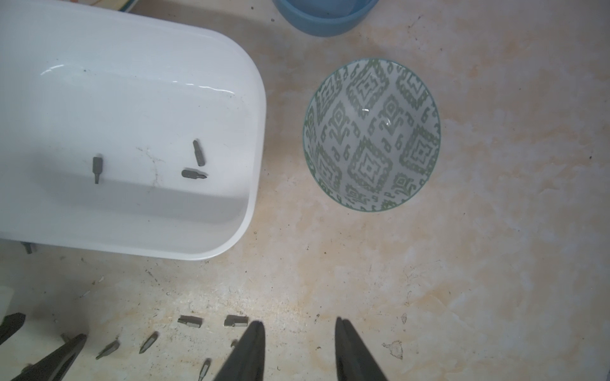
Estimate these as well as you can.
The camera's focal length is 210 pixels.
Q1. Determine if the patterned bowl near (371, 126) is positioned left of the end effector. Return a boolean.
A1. false

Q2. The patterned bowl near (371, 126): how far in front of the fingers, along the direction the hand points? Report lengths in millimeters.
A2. 171

